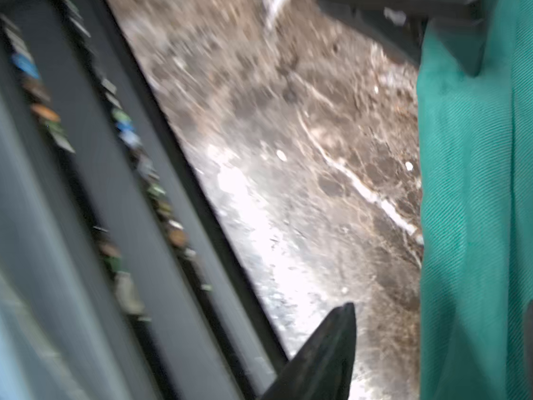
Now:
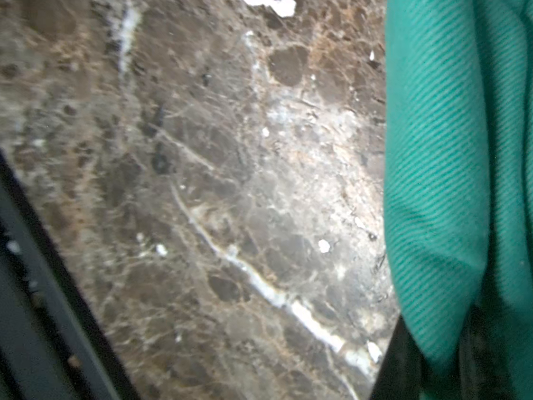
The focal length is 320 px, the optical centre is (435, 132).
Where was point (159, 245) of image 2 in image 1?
[279, 152]
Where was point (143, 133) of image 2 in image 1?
[278, 72]
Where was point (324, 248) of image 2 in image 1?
[409, 167]
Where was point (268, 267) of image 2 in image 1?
[367, 175]
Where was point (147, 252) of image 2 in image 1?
[269, 155]
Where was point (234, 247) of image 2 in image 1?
[343, 159]
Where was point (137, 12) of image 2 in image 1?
out of view
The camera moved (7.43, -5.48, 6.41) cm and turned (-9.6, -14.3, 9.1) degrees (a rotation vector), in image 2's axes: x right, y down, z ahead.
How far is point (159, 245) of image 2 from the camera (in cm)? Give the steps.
Match in image 1: (279, 152)
Lens distortion: small, but non-square pixels can throw off triangulation
Depth ≈ 13.3 cm
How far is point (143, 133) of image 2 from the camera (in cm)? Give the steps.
Match in image 1: (278, 72)
Lens distortion: small
Without the rotation = (278, 72) rotated by (9.6, 14.3, -9.1) degrees = (353, 41)
Disparity in x = 353 - 143 = 210 px
Pixels from centre = 353 - 435 = -82 px
Depth = (focal length × move right - pixels from centre × move ahead) / disparity = (320 × 7.43 - (-82) × 6.41) / 210 = (2377.6 - (-525.62)) / 210 = 2903.22 / 210 = 13.8 cm
